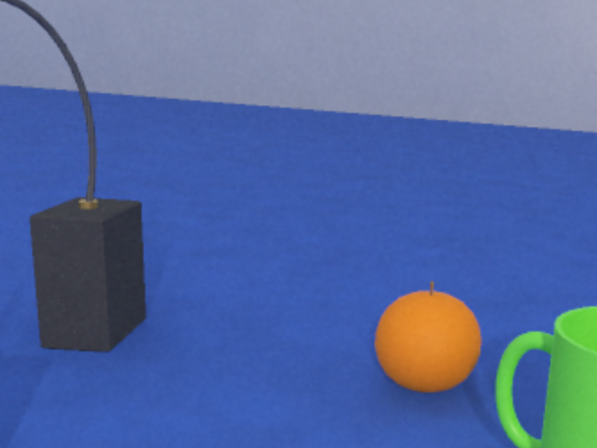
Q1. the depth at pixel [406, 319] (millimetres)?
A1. 531 mm, roughly.

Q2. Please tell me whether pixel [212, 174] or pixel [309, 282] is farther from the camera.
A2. It would be pixel [212, 174].

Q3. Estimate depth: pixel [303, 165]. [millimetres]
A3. Around 1678 mm.

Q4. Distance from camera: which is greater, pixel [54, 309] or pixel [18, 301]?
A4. It would be pixel [18, 301].

